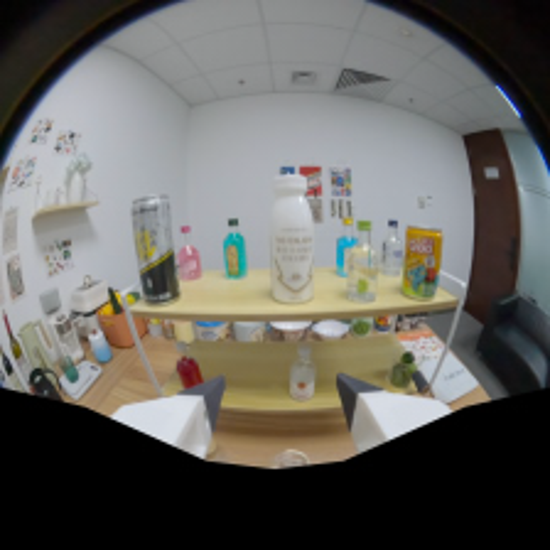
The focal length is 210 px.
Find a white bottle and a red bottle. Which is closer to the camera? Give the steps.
White bottle: at (293, 229), depth ~ 22.9 cm
Red bottle: at (187, 369), depth ~ 29.4 cm
Depths: 22.9 < 29.4
Answer: white bottle
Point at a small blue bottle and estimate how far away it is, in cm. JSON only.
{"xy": [234, 244], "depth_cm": 34.7}
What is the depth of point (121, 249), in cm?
105.9
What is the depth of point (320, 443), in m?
0.341
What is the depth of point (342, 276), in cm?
35.0
